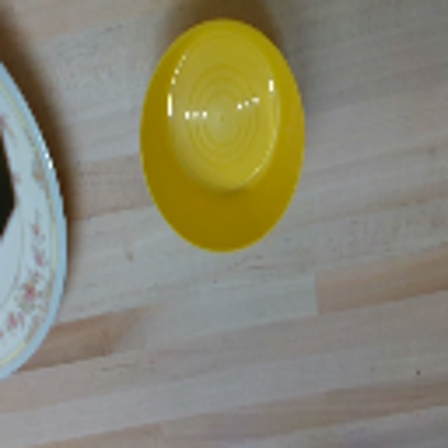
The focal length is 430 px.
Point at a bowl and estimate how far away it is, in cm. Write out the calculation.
Pixel: (222, 134)
Opposite edges: (141, 136), (302, 136)
Size in the image = 302 - 141 = 161 px
Actual size ≈ 12.4 cm
Depth = focal length * actual size / size in the image = 430 * 12.4 / 161 = 33.1 cm
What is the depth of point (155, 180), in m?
0.341
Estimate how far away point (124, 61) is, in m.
0.340
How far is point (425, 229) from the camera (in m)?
0.381
